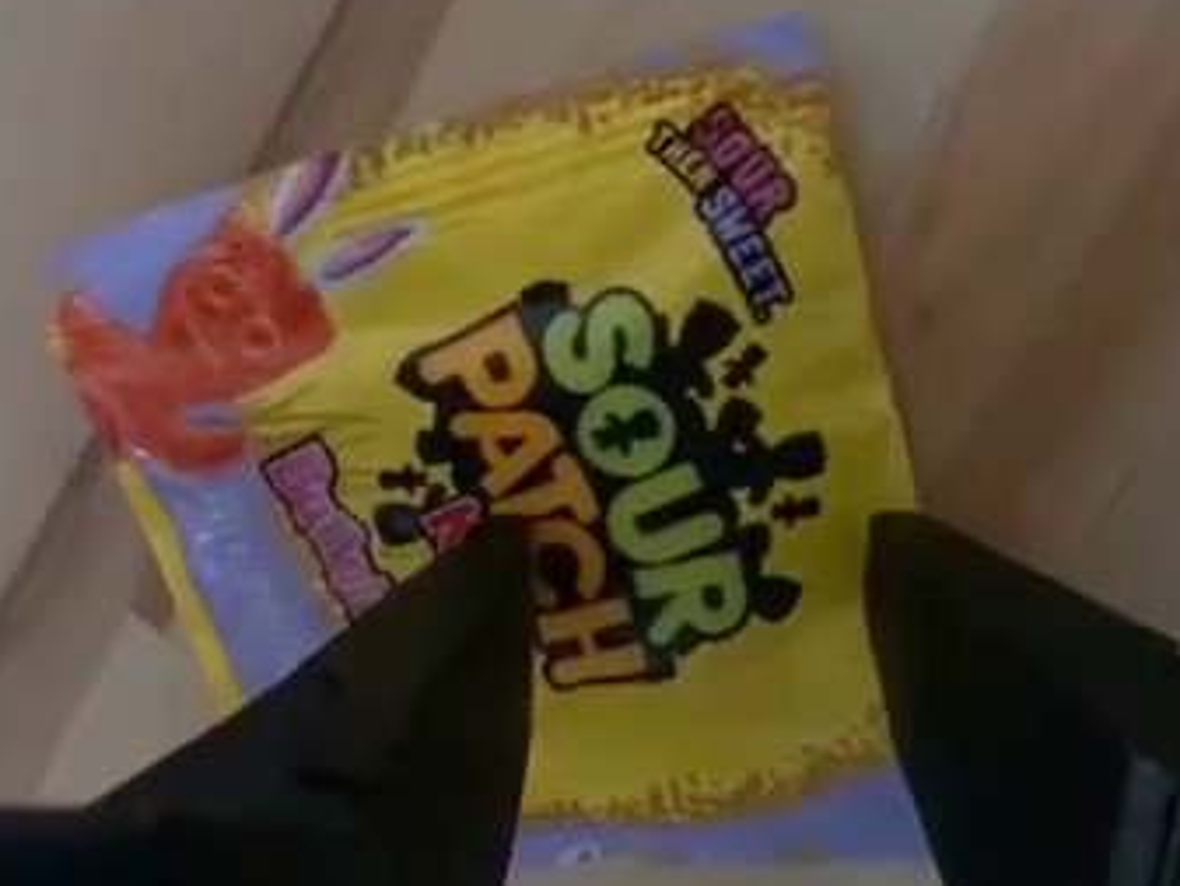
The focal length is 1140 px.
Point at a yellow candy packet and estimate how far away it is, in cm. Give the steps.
Position in the image: (519, 313)
Endpoints: (414, 132), (630, 853)
Apparent span = √((630 - 414)² + (853 - 132)²) = 753 px
True span ≈ 7.5 cm
Distance = focal length × true span / apparent span = 1140 × 7.5 / 753 = 11.4 cm
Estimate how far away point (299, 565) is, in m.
0.116
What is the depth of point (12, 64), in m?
0.121
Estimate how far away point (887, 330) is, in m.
0.104
